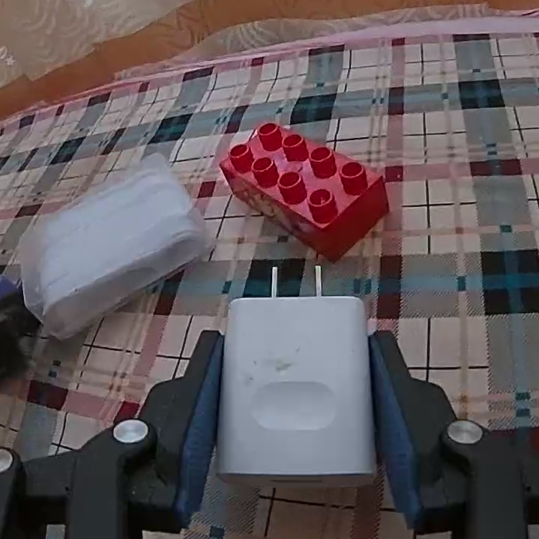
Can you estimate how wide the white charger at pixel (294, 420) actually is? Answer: 1.4 in
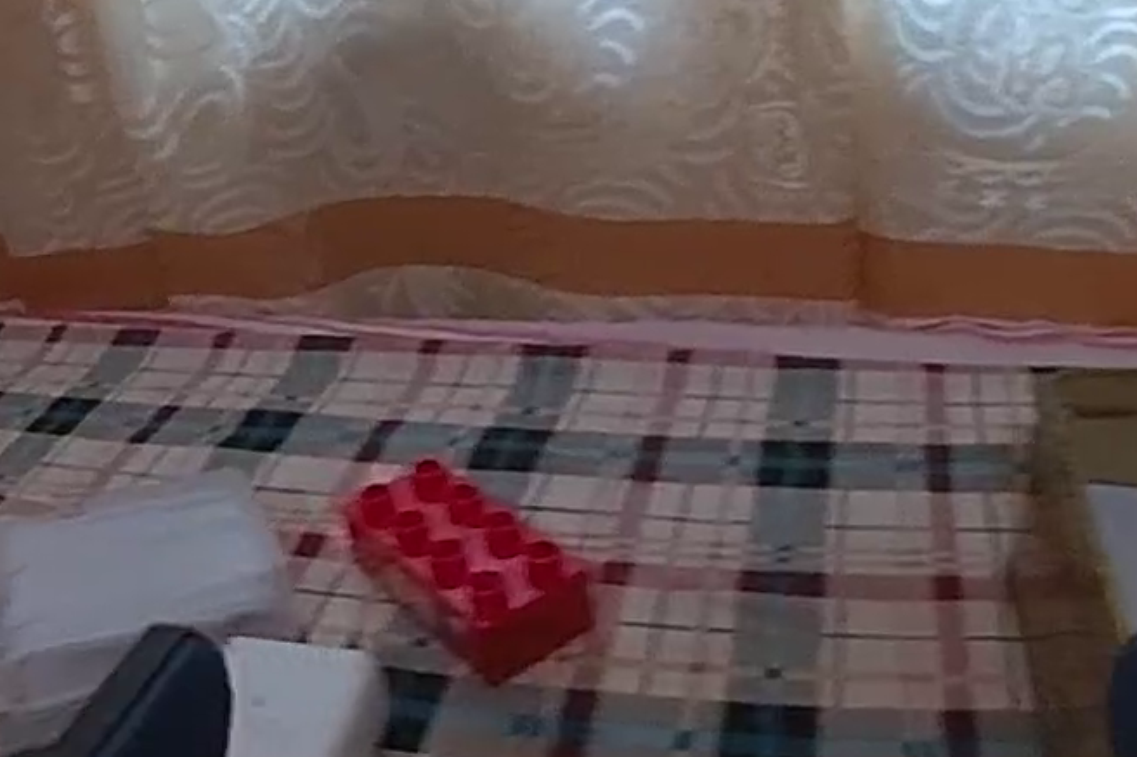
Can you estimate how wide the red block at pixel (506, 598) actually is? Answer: 1.3 in
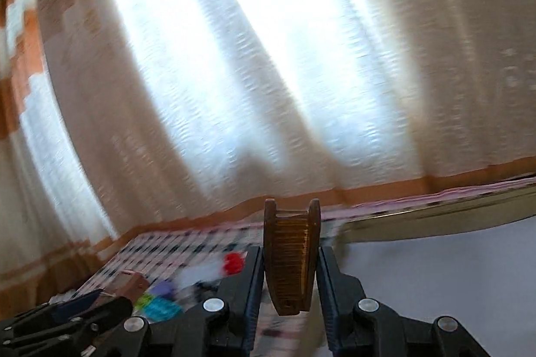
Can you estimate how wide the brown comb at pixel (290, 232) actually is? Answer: 0.8 in
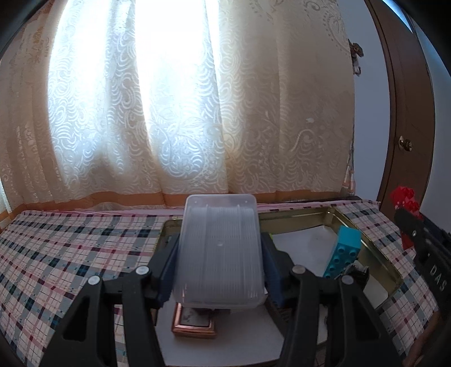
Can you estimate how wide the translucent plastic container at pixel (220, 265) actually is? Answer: 2.0 in
